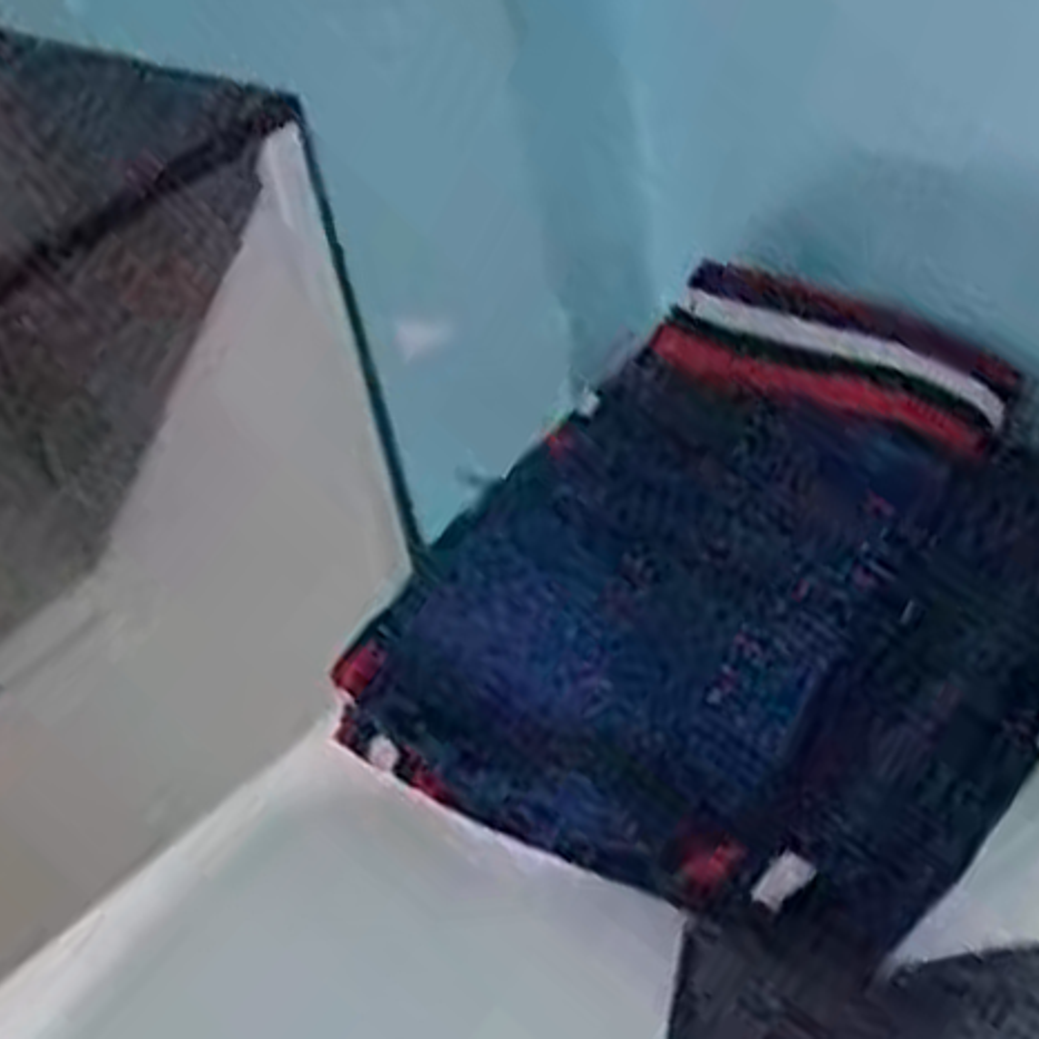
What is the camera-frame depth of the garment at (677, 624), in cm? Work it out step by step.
Edges: (804, 282), (525, 843)
Physical size parallel to the image plane ≈ 28.3 cm
Size in the image = sqrt((804 - 525)^2 + (843 - 282)^2) = 627 px
Focal length ≈ 1790 px
Depth = focal length * physical size / size in the image = 1790 * 28.3 / 627 = 80.8 cm
